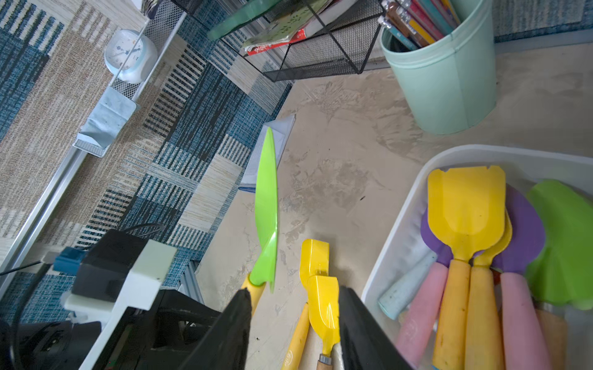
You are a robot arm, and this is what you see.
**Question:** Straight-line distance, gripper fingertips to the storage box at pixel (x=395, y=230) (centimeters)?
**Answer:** Around 20.4 cm.

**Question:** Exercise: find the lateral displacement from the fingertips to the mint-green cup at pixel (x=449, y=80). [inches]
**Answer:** 7.2 in right.

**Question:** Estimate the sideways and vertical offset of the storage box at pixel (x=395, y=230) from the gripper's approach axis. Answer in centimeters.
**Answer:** 12.4 cm right / 7.5 cm down.

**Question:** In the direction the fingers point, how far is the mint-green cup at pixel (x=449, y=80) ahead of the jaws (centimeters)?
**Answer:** Around 20.8 cm.

